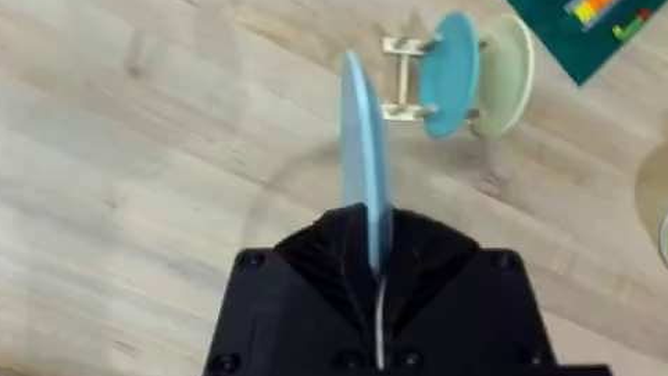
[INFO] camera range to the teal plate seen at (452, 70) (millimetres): 451
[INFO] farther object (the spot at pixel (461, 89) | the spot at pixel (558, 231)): spot at pixel (558, 231)
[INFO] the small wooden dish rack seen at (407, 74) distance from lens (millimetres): 517
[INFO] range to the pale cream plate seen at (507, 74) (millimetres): 454
